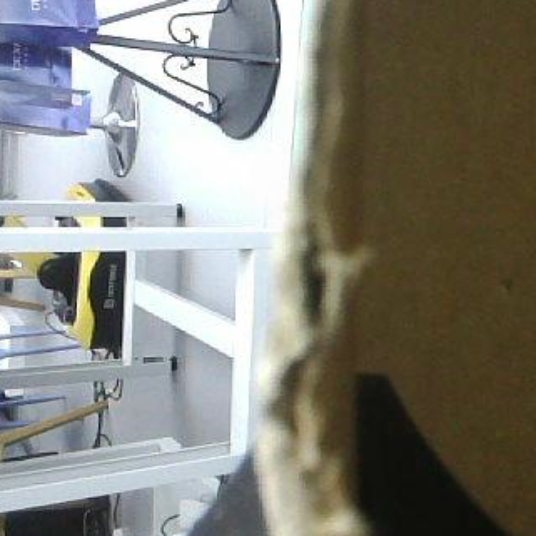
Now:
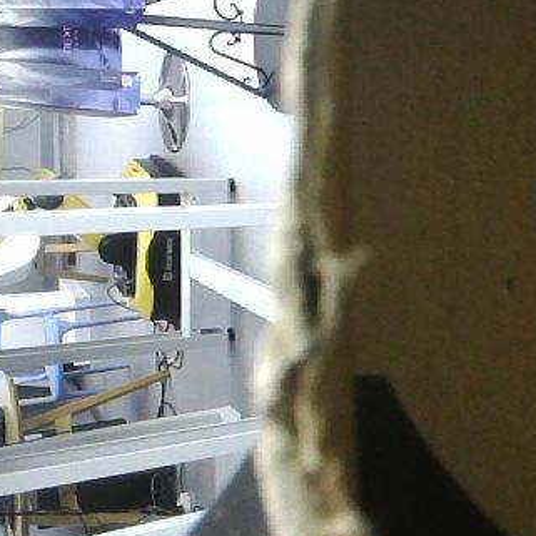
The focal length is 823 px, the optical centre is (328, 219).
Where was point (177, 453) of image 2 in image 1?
[118, 481]
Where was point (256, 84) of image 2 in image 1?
[208, 109]
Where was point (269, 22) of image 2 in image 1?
[224, 48]
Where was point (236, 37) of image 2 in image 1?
[190, 61]
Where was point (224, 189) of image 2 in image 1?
[172, 214]
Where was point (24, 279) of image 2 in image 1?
out of view
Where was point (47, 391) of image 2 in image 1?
out of view
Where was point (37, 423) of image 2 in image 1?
out of view
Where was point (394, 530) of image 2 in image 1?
on the gripper
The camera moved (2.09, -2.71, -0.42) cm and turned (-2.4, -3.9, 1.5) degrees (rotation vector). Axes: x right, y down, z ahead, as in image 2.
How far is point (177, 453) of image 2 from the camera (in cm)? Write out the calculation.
Match in image 1: (118, 481)
Lens distortion: small
Without the rotation = (118, 481) rotated by (2.4, 3.9, -1.5) degrees = (185, 445)
Parallax in x = 185 - 177 = 8 px, too small to triangulate
Depth by eye: about 254.7 cm
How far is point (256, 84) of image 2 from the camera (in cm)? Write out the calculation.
Match in image 1: (208, 109)
Lens distortion: small
Without the rotation = (208, 109) rotated by (2.4, 3.9, -1.5) degrees = (261, 77)
Parallax in y = 77 - 84 = -7 px, too small to triangulate
Depth by eye: about 351.9 cm
